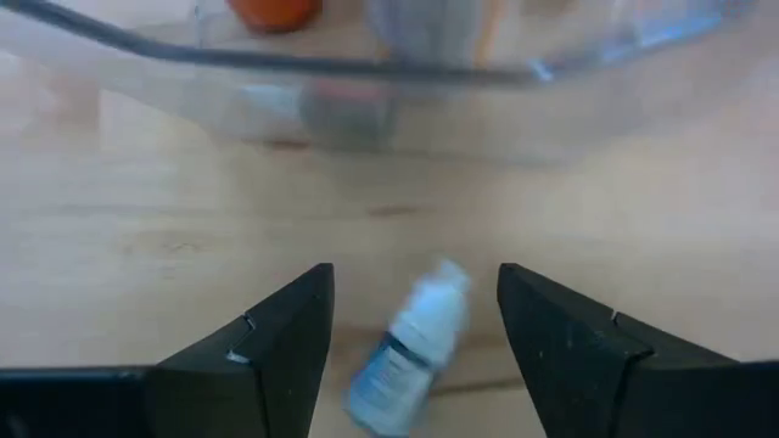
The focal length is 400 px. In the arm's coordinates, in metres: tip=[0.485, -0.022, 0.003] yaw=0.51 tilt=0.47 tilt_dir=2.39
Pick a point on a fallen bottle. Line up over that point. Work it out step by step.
Fallen bottle: pixel (414, 341)
Going straight down, the gripper lands at: (428, 282)
Gap right in the picture ≈ -0.003 m
Gap up in the picture ≈ -0.016 m
Picture right, in the arm's axes = (cos(yaw), sin(yaw)) = (cos(0.51), sin(0.51)) = (0.873, 0.488)
Picture up, in the arm's axes = (-sin(yaw), cos(yaw)) = (-0.488, 0.873)
Move = gap right * picture right + gap up * picture up = -0.003 * (0.873, 0.488) + (-0.016) * (-0.488, 0.873) = (0.005, -0.015) m
Target = tip + move = (0.485, -0.022) + (0.005, -0.015) = (0.490, -0.037) m
Length of the move = sqrt(0.005^2 + (-0.015)^2) = 0.016 m
Already lined up (within 0.02 m)? 0.016 < 0.02, so yes
